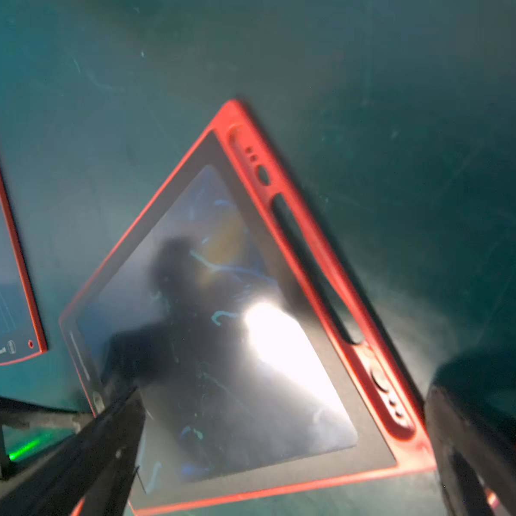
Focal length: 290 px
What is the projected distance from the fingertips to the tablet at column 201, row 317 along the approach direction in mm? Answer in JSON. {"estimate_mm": 54}
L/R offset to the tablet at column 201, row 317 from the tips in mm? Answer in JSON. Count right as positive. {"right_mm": -44}
